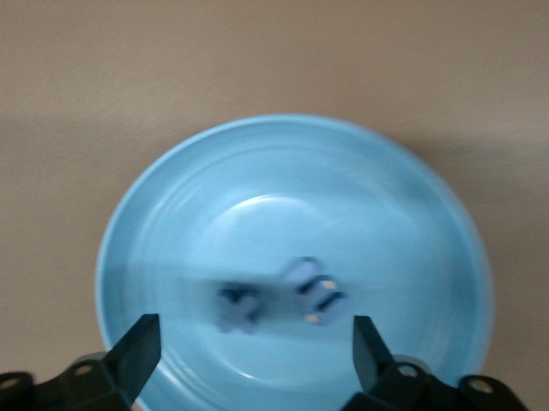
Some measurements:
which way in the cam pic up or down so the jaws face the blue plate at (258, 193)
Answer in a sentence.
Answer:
The gripper should go up.
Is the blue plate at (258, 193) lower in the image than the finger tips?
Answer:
No.
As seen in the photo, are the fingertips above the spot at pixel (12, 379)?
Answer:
Yes.
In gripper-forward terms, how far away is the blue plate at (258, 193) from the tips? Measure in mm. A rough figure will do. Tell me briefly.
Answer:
22 millimetres in the pointing direction.
